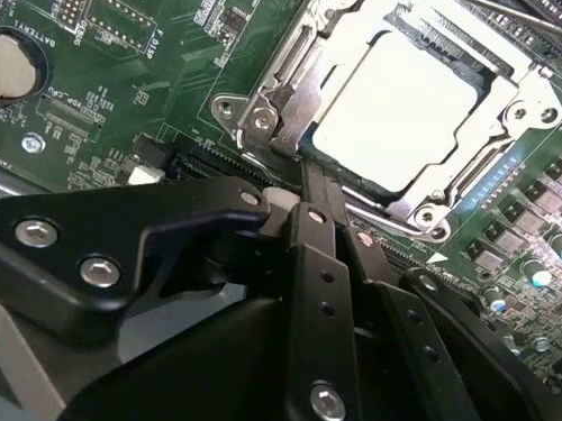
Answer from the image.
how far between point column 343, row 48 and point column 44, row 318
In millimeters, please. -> Somewhere around 109 mm.
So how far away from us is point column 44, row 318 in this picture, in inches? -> Around 2.6 in.
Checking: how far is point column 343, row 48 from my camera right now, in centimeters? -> Approximately 13.5 cm.
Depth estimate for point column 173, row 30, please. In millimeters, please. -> Somewhere near 140 mm.
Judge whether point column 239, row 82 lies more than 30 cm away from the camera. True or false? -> false
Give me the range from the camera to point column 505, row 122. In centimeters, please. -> It's 14.7 cm away.
